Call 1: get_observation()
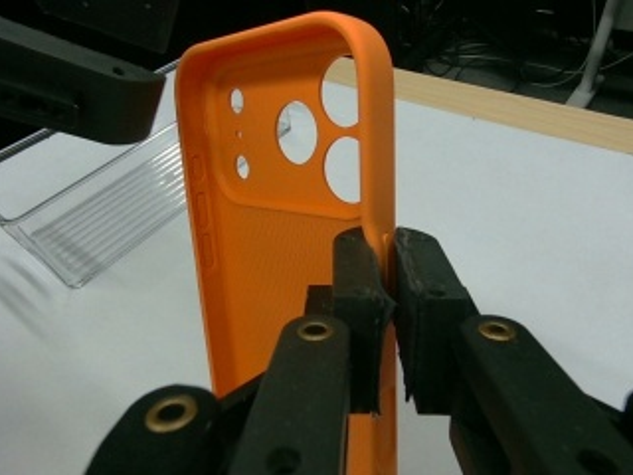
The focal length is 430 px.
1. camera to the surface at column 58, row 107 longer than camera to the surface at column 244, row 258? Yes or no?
no
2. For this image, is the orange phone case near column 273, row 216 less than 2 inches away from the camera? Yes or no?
no
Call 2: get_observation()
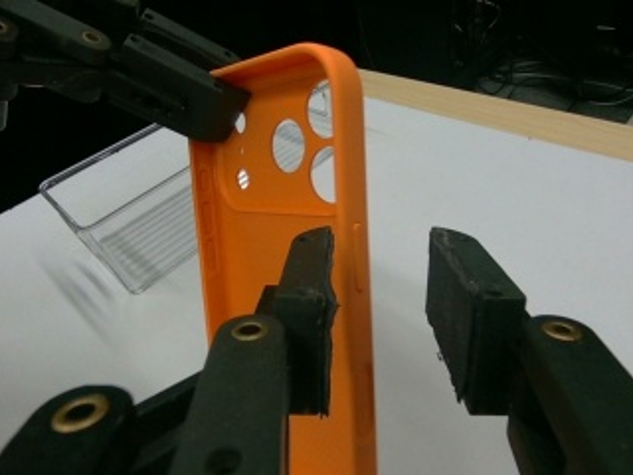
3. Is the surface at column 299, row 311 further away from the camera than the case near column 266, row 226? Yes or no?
no
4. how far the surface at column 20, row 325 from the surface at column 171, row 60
12.2 inches
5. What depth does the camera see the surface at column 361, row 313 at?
4.7 inches
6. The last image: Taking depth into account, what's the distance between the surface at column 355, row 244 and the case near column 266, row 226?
1.8 inches
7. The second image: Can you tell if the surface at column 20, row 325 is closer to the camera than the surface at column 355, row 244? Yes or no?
no
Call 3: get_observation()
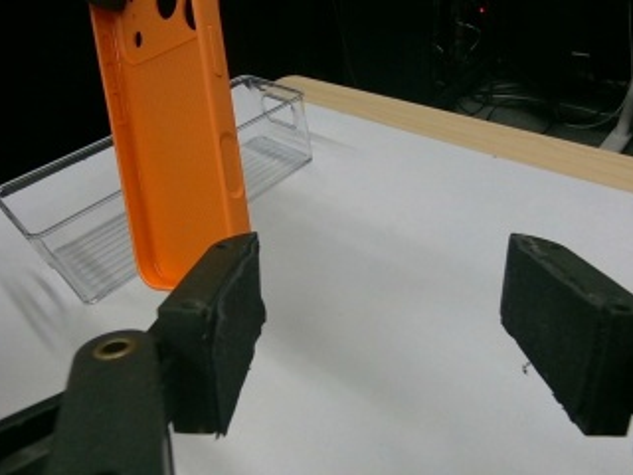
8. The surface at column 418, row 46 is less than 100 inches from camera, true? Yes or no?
yes
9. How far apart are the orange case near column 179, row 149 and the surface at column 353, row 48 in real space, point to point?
59.3 inches
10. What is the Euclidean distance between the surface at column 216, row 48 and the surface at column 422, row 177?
10.8 inches
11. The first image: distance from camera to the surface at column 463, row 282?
11.2 inches
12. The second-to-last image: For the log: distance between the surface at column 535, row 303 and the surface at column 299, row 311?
9.8 inches
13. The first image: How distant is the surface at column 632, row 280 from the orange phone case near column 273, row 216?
10.4 inches
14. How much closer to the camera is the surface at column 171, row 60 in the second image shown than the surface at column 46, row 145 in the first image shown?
13.5 inches
